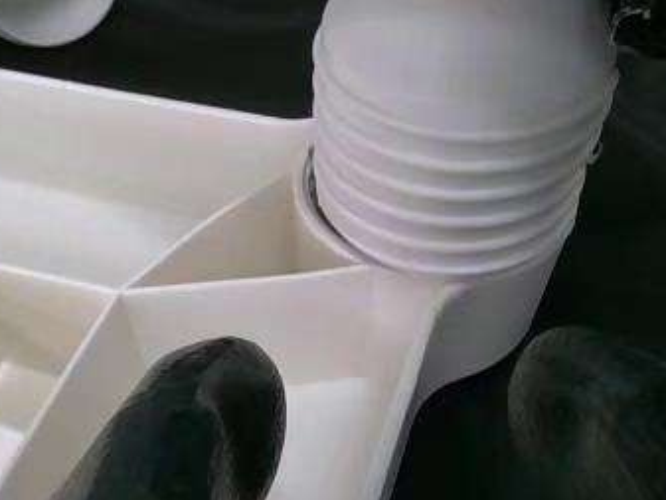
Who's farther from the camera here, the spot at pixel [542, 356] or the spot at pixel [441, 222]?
the spot at pixel [441, 222]

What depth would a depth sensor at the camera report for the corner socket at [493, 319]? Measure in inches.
6.2 in

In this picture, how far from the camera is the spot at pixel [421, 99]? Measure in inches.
5.0 in

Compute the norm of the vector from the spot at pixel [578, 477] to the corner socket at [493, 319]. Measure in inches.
3.1 in

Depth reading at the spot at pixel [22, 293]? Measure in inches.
6.0 in

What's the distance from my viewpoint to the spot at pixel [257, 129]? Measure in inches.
7.1 in

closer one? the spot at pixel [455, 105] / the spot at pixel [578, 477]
the spot at pixel [578, 477]

